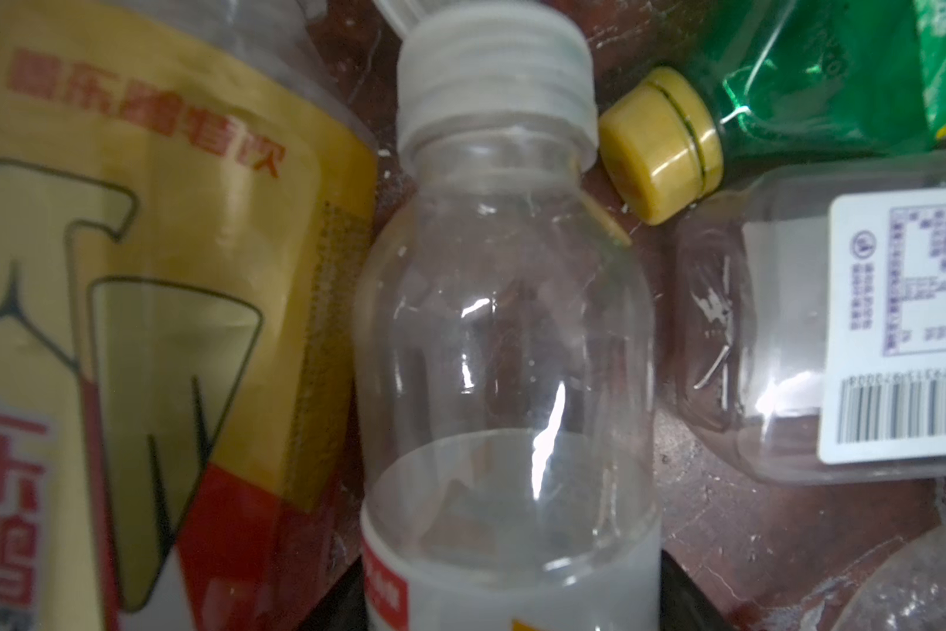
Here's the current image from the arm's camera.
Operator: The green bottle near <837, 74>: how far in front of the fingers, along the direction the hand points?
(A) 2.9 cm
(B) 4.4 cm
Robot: B
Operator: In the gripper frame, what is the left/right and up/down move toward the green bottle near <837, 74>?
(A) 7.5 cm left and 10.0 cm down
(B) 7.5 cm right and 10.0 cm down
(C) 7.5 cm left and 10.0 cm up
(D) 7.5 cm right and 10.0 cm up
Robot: D
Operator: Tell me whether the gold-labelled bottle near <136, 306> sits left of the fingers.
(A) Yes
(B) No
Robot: A
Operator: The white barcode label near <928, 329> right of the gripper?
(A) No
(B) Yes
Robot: B
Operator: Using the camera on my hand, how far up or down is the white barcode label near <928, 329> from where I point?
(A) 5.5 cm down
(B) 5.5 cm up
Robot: B
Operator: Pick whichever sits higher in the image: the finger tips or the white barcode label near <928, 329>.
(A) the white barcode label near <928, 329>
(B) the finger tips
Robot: A
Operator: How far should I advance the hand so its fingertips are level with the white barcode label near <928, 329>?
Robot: 1.2 cm.
